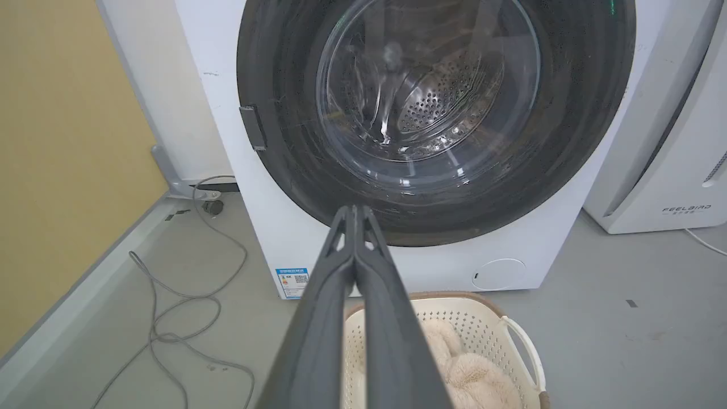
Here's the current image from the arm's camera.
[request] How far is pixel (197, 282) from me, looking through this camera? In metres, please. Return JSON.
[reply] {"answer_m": 0.771}
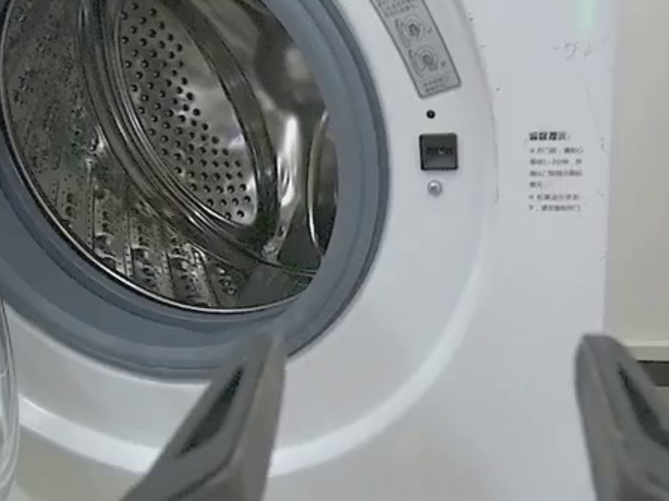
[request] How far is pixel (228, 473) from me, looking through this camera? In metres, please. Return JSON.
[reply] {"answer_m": 0.086}
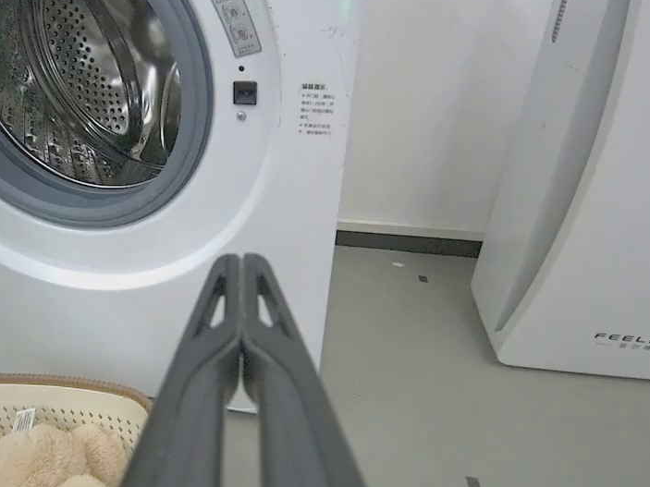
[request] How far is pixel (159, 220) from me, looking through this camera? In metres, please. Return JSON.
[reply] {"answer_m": 0.500}
